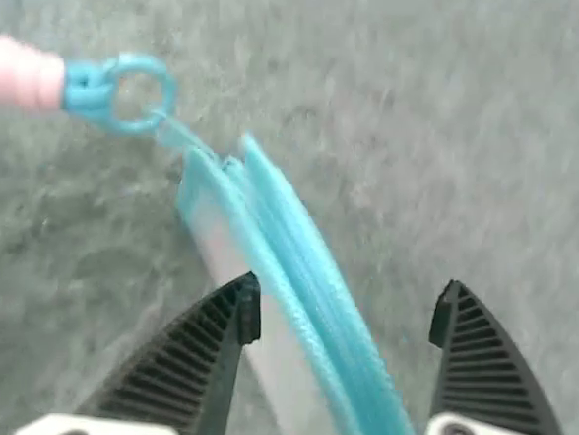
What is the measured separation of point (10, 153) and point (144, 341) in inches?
3.93

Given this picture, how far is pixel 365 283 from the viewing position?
0.234 meters

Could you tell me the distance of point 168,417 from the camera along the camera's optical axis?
0.266 feet

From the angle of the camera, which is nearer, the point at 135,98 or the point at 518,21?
the point at 135,98

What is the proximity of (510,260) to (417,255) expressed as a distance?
63mm

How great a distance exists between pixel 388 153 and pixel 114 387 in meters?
0.195

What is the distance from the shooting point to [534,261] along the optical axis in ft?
0.874

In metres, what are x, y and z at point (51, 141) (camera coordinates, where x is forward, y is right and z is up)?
(0.200, -0.105, 0.033)

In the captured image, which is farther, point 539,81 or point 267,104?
point 539,81

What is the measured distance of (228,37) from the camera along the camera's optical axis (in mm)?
228

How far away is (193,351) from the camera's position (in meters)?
0.100

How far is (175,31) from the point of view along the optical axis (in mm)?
221

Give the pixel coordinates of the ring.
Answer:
(124,92)

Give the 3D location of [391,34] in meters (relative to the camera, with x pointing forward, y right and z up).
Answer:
(0.255, 0.059, 0.105)

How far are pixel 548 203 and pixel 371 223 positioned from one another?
0.404 ft

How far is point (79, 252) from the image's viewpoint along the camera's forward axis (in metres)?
0.198

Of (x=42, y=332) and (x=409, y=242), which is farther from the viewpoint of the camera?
(x=409, y=242)

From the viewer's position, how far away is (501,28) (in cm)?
27.7
